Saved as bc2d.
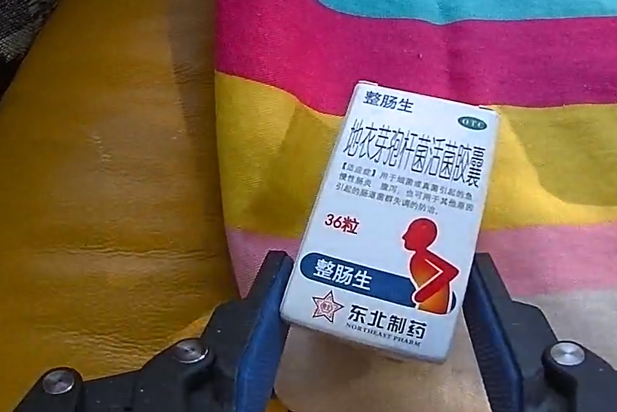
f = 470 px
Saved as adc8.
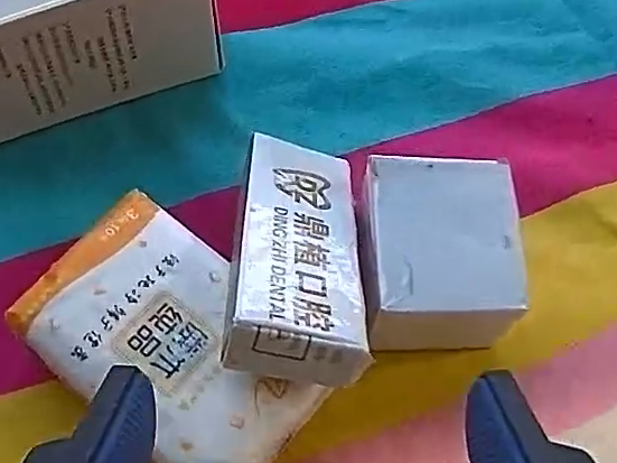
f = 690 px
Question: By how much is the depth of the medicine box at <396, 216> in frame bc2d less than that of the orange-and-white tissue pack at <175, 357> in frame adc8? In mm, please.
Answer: 53 mm

